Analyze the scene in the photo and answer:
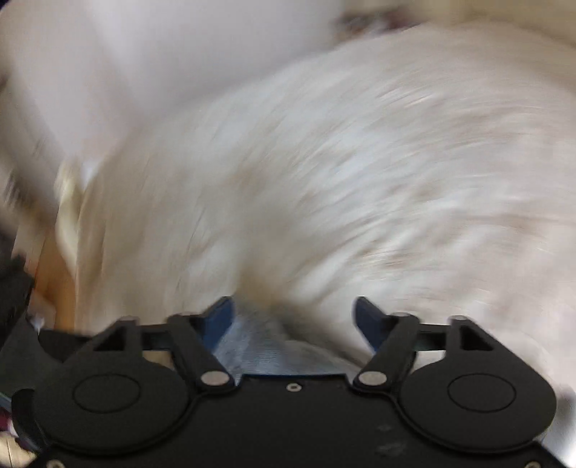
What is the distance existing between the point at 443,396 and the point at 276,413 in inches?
1.56

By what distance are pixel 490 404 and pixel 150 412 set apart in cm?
7.9

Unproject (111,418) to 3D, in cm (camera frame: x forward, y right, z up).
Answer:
(3.9, -4.0, -3.8)

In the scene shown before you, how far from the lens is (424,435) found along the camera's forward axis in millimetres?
40

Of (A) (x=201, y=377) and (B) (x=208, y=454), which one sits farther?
(A) (x=201, y=377)

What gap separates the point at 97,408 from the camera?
0.040 m

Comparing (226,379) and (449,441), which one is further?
(226,379)

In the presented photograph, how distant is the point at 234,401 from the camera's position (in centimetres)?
5.2

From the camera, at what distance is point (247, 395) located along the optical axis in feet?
0.180

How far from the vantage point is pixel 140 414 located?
42mm

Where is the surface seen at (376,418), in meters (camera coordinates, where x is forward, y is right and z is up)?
(0.047, 0.018, -0.038)

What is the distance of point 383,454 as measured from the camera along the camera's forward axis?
0.123ft

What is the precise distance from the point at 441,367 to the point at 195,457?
64 millimetres

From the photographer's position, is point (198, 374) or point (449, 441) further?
point (198, 374)

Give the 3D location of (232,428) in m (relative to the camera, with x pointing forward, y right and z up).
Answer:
(0.044, -0.013, -0.037)

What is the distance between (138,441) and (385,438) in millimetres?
50

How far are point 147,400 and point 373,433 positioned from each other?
50mm

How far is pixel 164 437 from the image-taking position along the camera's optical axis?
0.126 feet

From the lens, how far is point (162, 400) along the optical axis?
4.8 cm

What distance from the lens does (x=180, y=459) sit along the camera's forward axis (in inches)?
1.34
